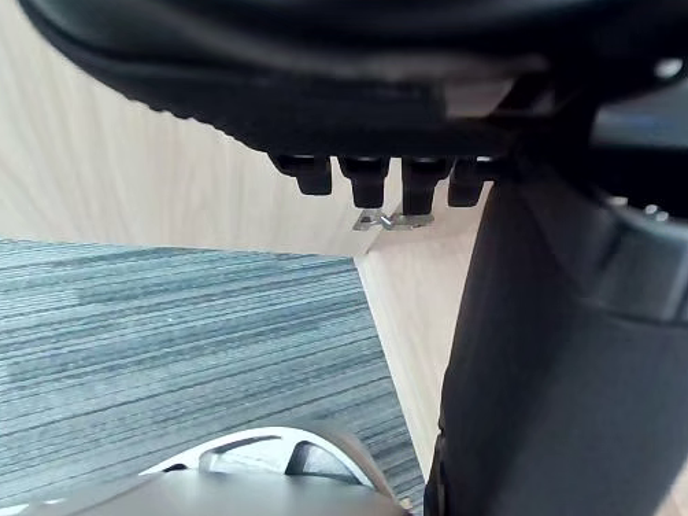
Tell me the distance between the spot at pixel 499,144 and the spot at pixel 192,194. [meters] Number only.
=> 0.41
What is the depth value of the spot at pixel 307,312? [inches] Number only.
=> 24
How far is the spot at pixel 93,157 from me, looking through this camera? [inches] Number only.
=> 15
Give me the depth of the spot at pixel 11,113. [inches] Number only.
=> 13
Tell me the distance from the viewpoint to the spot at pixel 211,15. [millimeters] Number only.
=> 41
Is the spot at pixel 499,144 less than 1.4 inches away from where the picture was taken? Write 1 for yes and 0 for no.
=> 0
